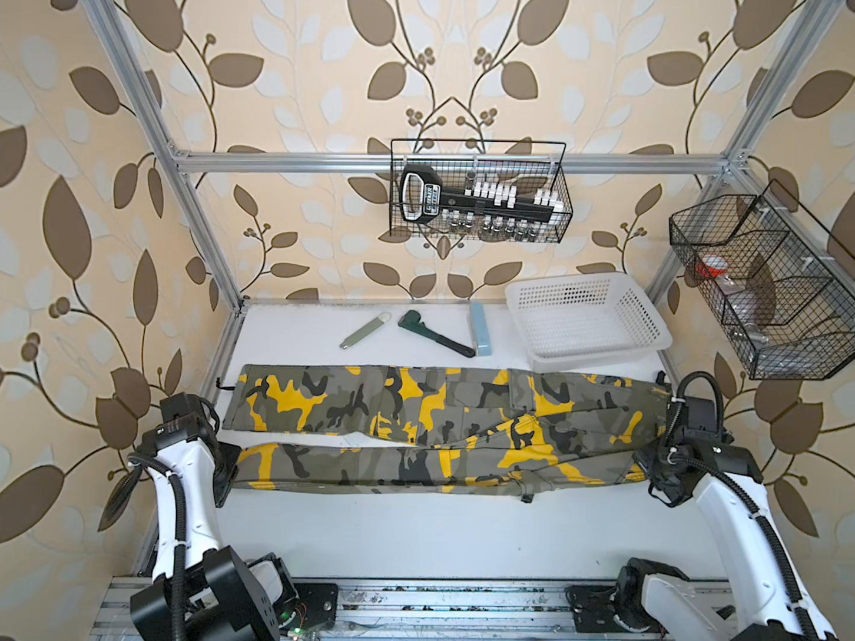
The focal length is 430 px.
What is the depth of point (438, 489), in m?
0.791
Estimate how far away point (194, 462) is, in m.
0.513
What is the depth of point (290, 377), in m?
1.068
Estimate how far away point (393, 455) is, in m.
0.913
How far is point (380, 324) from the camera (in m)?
1.170
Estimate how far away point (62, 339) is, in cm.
67.2
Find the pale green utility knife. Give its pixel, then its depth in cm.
(364, 331), 116.4 cm
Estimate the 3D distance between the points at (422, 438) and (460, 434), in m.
0.087
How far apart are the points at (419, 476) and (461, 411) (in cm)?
18.7
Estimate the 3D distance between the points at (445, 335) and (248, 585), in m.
0.814
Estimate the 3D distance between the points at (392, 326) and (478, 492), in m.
0.530
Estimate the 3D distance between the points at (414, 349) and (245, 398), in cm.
42.9
